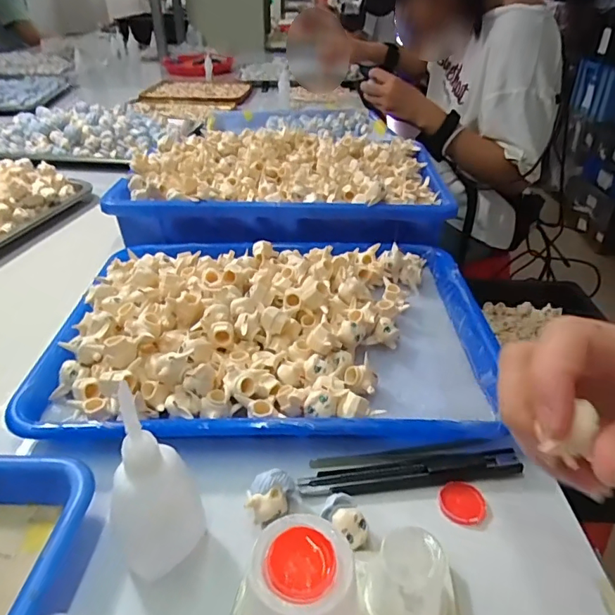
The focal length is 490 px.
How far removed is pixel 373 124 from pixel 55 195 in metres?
0.557

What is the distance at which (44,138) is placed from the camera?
77.5 cm

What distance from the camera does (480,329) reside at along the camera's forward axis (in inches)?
14.78

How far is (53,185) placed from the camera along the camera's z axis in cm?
63.0

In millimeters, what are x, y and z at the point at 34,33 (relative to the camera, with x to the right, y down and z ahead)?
(-1081, -1084, 1932)

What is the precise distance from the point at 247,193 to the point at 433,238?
0.212 metres

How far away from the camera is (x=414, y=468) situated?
0.964ft

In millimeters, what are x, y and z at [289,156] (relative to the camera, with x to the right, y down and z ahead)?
(-22, -187, 605)

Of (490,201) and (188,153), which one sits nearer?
(188,153)

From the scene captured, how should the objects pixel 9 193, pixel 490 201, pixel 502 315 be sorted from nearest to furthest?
pixel 9 193
pixel 502 315
pixel 490 201

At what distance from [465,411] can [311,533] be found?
0.561 feet

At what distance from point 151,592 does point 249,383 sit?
12.8 centimetres

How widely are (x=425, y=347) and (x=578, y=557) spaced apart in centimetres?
17.6

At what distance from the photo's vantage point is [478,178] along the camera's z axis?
938mm

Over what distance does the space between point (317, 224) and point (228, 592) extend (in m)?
0.352

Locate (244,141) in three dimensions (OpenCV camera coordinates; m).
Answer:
(-0.084, -0.221, 0.651)

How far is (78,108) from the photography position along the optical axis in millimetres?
841

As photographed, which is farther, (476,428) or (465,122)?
(465,122)

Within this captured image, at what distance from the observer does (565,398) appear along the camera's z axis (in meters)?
0.171

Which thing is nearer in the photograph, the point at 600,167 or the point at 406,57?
the point at 406,57

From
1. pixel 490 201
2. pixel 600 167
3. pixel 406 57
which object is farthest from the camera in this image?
pixel 600 167

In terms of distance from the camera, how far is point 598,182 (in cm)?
207.7

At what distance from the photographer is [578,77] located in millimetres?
2157
